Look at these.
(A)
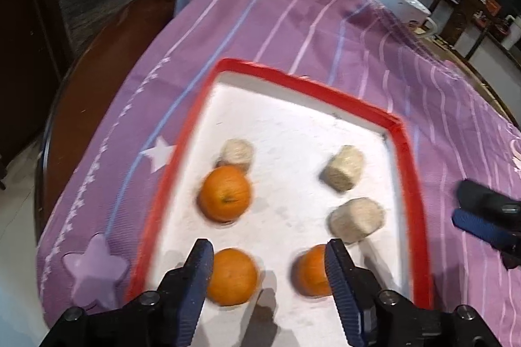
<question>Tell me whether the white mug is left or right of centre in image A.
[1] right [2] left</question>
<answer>1</answer>
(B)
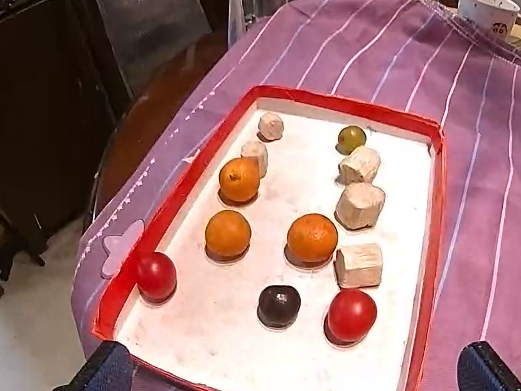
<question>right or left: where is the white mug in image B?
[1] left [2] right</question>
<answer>2</answer>
